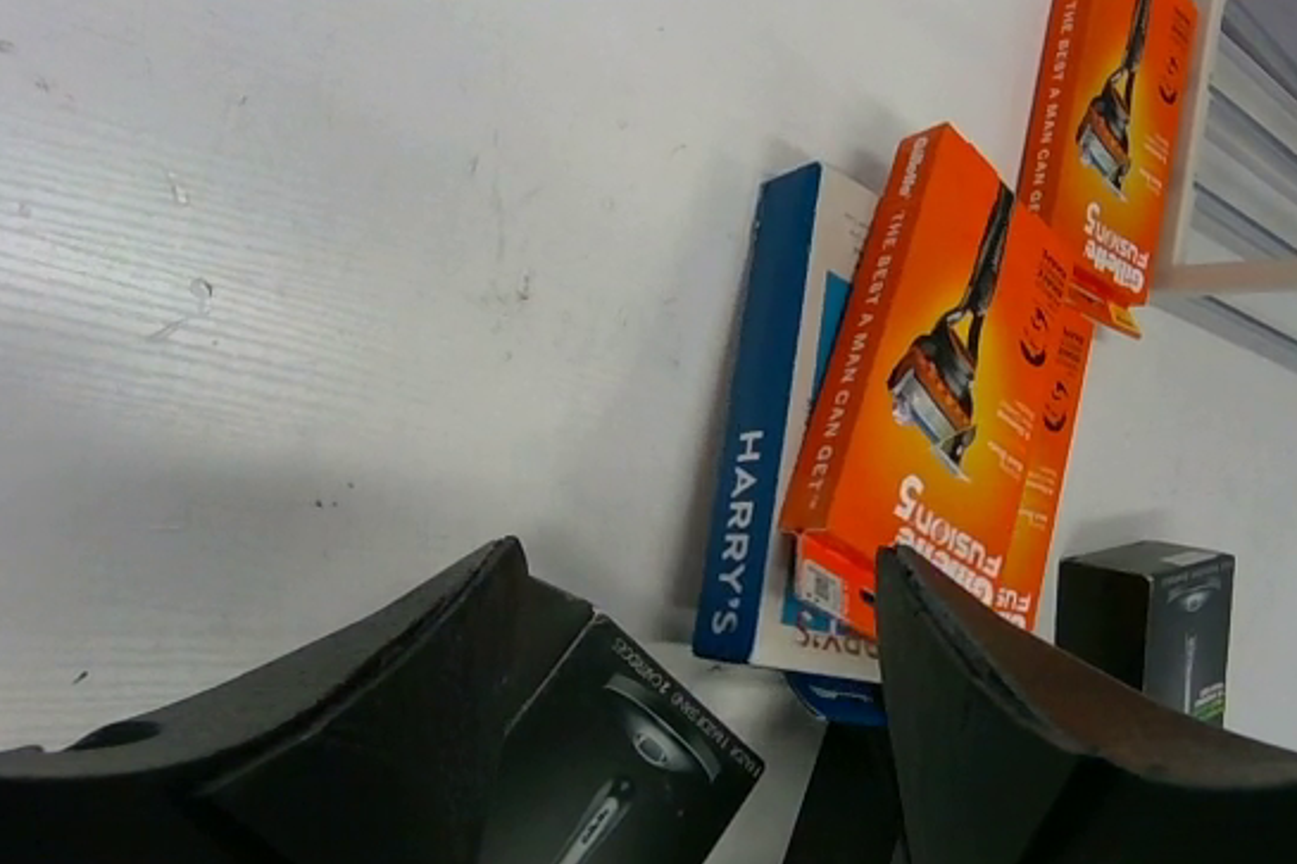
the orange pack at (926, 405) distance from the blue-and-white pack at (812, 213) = 3 inches
